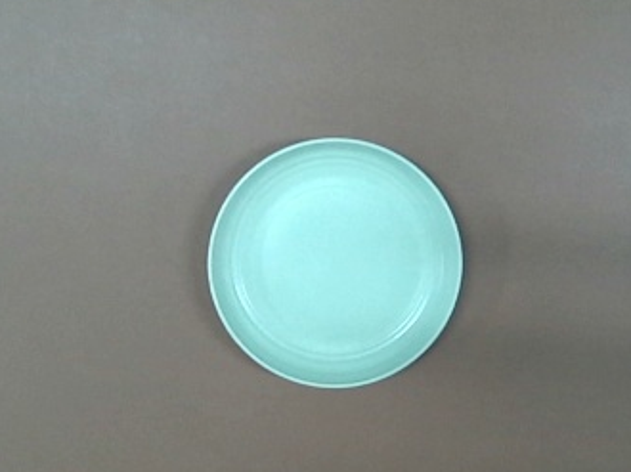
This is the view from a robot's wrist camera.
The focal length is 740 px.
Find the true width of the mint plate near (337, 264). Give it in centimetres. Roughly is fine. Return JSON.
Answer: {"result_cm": 20}
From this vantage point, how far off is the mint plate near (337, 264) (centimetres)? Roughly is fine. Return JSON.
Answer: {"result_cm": 61}
